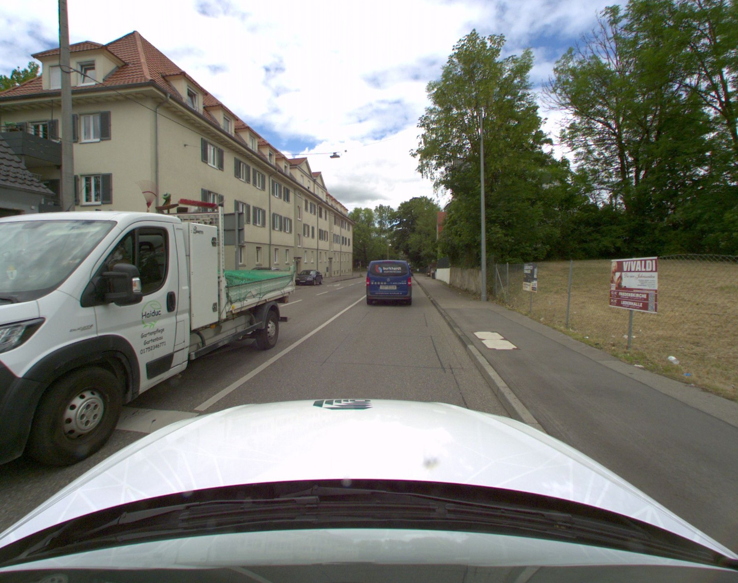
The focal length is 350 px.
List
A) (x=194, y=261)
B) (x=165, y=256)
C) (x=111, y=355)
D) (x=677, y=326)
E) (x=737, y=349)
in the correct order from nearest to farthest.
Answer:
1. (x=111, y=355)
2. (x=165, y=256)
3. (x=194, y=261)
4. (x=737, y=349)
5. (x=677, y=326)

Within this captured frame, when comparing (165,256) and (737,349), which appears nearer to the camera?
(165,256)

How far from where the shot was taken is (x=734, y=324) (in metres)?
7.24

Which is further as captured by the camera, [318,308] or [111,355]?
[318,308]

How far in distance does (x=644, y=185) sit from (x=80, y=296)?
24.6 meters

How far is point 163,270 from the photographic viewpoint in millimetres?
3707

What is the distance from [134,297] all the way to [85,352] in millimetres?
581

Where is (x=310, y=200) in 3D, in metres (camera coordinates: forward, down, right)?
(40.89, -10.72, -7.06)

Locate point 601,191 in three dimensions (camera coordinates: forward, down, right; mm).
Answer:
(23047, -6257, 14474)

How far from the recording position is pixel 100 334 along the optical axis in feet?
9.29

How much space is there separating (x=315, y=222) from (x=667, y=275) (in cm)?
3543

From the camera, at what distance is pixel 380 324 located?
952cm

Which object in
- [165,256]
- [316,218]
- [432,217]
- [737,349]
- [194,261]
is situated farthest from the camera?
[432,217]

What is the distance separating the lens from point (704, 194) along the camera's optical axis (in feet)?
59.6

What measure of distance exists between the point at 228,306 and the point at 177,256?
4.25ft

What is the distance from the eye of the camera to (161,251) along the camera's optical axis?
153 inches

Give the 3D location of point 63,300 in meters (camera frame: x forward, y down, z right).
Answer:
(2.53, 0.07, -2.38)

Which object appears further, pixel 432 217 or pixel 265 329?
pixel 432 217

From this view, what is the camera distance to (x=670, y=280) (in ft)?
40.9

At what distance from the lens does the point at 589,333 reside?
7.64 m

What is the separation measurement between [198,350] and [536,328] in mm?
7205

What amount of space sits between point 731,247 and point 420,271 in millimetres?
59871

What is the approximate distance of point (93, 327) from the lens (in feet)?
9.00
